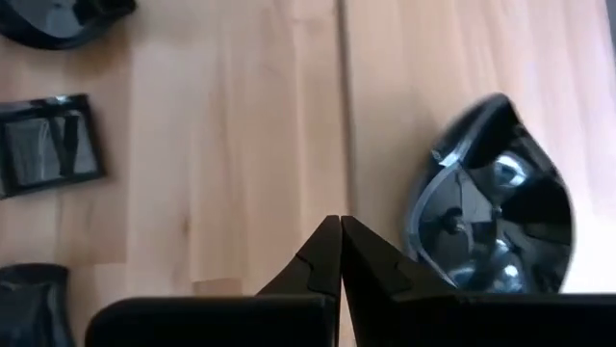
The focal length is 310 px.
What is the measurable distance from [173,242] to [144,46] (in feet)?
0.511

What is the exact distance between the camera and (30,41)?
209 millimetres

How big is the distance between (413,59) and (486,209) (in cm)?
7.8

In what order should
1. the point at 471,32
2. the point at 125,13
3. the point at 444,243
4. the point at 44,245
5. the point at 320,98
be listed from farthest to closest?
1. the point at 320,98
2. the point at 125,13
3. the point at 44,245
4. the point at 471,32
5. the point at 444,243

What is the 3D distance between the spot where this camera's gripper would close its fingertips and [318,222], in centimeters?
16.7

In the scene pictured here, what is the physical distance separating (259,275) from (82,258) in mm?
125

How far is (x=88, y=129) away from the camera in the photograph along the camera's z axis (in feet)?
0.703

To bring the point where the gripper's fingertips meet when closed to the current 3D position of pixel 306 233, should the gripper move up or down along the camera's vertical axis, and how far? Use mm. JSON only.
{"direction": "down", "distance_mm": 33}

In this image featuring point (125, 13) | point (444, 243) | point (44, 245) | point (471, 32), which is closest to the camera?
point (444, 243)

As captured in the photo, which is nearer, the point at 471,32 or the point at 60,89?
the point at 471,32

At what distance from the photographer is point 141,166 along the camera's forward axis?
0.769 ft

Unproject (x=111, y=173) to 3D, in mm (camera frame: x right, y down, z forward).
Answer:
(-149, 0, 227)

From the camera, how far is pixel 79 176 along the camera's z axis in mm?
211

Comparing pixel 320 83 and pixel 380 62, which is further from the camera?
pixel 320 83

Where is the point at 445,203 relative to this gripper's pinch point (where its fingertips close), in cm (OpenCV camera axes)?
(4.7, -0.5, 3.0)

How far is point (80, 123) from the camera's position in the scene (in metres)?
0.213

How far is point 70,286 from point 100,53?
170 millimetres

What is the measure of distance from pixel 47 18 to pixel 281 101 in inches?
6.80

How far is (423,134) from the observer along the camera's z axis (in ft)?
0.469

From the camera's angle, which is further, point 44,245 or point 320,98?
point 320,98

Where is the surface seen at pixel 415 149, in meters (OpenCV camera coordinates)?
(0.045, -0.011, 0.141)

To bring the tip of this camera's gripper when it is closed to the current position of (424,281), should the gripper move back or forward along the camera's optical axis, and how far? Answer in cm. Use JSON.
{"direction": "back", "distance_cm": 4.7}

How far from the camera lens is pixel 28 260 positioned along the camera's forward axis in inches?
8.06

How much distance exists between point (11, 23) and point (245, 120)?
0.162 meters

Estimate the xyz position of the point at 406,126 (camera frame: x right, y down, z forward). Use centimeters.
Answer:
(4.1, -2.1, 14.0)

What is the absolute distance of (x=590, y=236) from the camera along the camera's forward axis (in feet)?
0.562

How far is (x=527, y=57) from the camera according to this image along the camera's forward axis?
0.173 m
